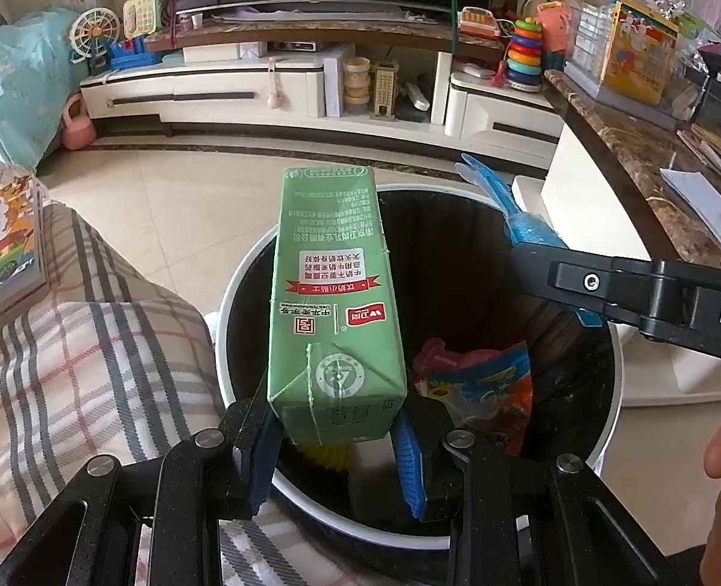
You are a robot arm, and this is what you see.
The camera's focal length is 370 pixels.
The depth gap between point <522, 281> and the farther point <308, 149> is 109.8 centimeters.
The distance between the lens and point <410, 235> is 24.4 centimeters.
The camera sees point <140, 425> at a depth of 13.3 centimeters.
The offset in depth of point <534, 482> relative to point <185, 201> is -98.6 centimeters.
